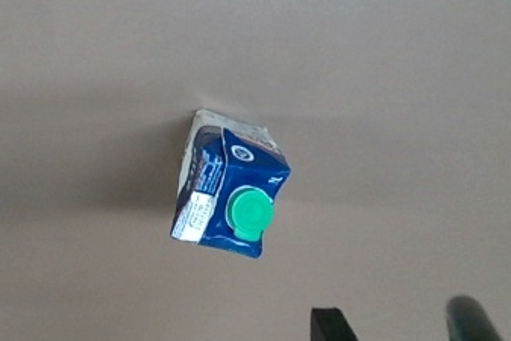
Query: If I wanted my jaws lined up with the milk at [226, 191], how far would I slide sideways? Measure in mm. Answer in a sentence.
Result: The side-to-side move that centers the gripper on the milk at [226, 191] is 48 millimeters right.
Query: tcp to the milk at [226, 191] along the approach axis, how far
Measure in mm. Answer in a sentence.
Result: In the gripper's forward direction, the gap from the tips to the milk at [226, 191] measures 248 millimeters.
